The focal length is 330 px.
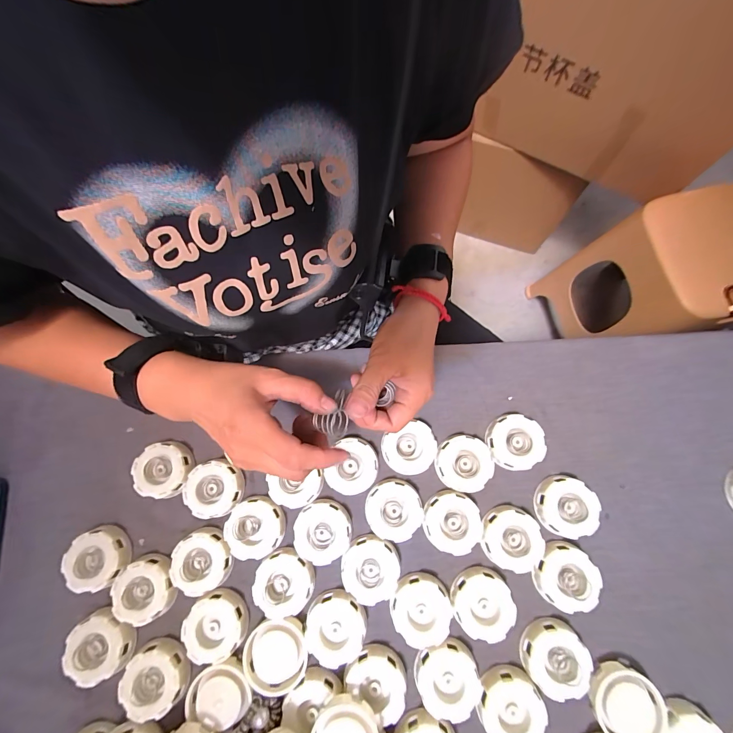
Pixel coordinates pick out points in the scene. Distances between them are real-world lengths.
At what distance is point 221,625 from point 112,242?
0.38 metres

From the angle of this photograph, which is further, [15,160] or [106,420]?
[106,420]

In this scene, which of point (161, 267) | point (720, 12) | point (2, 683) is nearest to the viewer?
point (161, 267)

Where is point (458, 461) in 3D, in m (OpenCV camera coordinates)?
(0.105, 0.109, 0.380)

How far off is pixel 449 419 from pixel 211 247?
0.31 metres

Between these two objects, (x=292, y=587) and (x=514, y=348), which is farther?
(x=514, y=348)

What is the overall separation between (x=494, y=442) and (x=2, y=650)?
589 mm

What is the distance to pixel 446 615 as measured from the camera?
0.34m

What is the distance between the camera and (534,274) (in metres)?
1.15

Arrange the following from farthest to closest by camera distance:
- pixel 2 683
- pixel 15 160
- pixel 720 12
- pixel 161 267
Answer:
1. pixel 720 12
2. pixel 2 683
3. pixel 161 267
4. pixel 15 160

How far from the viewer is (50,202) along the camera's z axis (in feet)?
0.55

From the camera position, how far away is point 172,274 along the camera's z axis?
0.676ft

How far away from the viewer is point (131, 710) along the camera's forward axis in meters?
0.32

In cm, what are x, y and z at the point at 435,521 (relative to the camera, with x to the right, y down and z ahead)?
(7.6, 17.0, 36.4)

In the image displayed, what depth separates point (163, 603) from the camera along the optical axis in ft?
1.14

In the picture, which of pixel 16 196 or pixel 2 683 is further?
pixel 2 683

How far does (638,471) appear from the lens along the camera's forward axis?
14.89 inches

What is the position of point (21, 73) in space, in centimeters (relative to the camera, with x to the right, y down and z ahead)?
(-14.0, -11.9, 13.5)

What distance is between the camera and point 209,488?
376mm

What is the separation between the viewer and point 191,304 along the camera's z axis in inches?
8.73

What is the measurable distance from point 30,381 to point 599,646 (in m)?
0.74

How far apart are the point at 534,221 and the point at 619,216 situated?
1.291 ft

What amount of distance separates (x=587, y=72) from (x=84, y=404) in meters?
1.03
